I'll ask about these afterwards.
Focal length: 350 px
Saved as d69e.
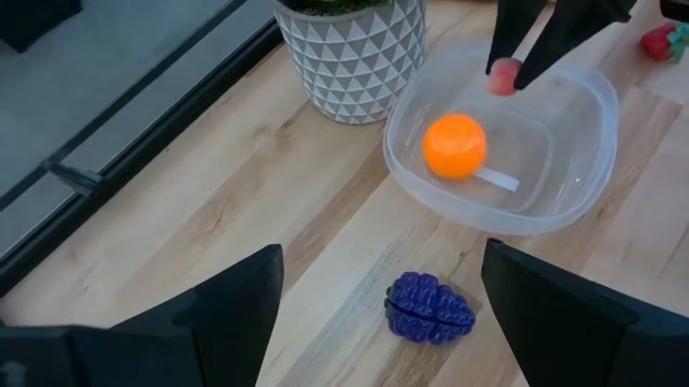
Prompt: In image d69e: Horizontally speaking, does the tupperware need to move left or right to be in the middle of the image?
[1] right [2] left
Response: 2

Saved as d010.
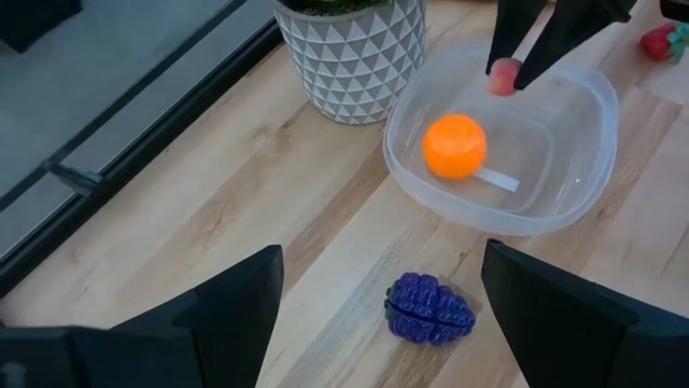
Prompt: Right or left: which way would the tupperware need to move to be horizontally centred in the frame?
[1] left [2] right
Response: 1

